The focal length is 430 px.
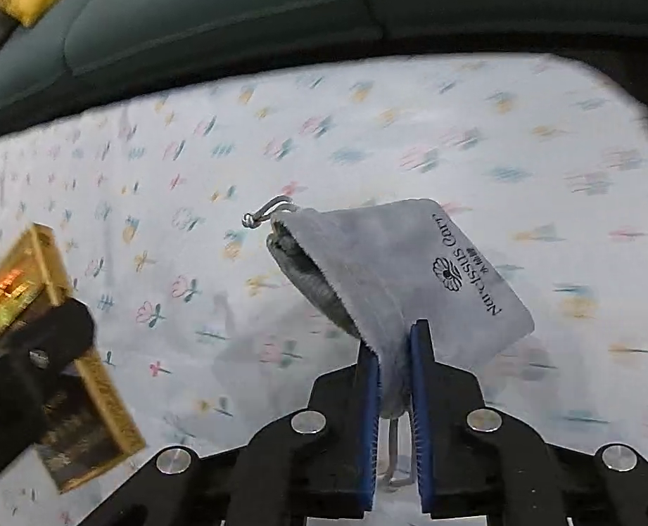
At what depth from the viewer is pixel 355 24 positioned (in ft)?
2.221

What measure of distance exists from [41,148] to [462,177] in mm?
483

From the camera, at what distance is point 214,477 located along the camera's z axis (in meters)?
0.074

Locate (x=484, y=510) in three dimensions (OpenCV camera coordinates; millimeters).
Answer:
(26, 45, 65)

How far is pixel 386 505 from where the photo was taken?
7.50 inches

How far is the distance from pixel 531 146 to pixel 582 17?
1.807 feet

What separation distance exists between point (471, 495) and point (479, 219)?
0.195 metres

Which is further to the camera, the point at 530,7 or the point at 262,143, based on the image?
the point at 530,7

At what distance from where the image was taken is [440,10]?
2.013ft

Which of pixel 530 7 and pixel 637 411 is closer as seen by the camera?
pixel 637 411

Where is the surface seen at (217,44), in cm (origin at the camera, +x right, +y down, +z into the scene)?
(-21.5, -40.1, 73.5)

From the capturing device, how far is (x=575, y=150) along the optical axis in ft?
0.766

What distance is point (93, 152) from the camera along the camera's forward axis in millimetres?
392

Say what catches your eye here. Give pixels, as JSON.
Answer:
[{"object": "grey pouch", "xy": [405, 274]}]

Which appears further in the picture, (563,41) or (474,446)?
(563,41)

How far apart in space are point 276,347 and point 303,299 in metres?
0.032

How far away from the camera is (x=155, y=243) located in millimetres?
309

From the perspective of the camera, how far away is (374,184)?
26.9cm
